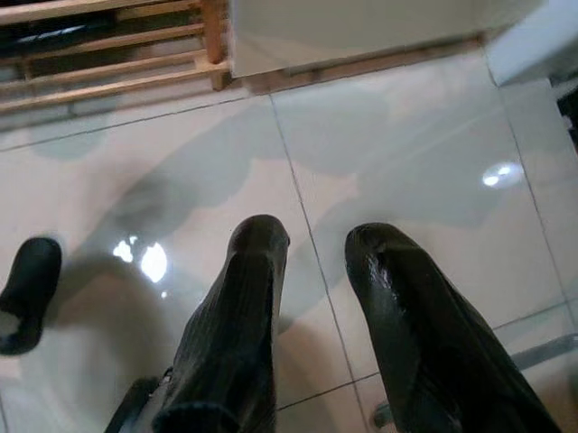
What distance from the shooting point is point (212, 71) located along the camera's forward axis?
1.978ft

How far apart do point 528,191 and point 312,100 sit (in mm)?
513

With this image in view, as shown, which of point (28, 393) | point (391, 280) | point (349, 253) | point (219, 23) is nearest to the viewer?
point (391, 280)

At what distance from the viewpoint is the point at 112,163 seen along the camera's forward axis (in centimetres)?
65.0

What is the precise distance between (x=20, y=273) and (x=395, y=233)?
69.6 cm

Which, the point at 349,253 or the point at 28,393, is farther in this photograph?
the point at 28,393

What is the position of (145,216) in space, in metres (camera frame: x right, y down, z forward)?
(-0.253, 0.007, 0.648)

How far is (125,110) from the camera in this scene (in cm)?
66.2

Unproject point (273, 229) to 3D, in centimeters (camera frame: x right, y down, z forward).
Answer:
(-0.4, 0.4, 9.4)

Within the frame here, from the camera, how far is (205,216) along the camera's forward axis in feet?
2.164

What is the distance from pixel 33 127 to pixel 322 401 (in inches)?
27.69

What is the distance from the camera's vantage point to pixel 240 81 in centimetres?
68.7

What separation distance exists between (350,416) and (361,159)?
474mm

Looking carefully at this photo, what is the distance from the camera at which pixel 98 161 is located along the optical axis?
0.648 m

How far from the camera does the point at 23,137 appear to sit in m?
0.637

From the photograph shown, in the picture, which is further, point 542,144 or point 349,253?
point 542,144

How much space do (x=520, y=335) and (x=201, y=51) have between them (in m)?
0.802

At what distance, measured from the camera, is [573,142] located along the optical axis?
81.4cm

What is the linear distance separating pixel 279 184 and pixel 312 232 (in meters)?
0.108

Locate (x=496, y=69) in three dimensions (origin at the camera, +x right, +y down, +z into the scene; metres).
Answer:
(0.455, -0.314, 0.799)

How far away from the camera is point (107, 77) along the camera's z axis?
0.609m

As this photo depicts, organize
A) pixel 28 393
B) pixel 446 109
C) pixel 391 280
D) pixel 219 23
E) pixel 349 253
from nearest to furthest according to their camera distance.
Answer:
pixel 391 280
pixel 349 253
pixel 219 23
pixel 28 393
pixel 446 109

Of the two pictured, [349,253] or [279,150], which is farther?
[279,150]
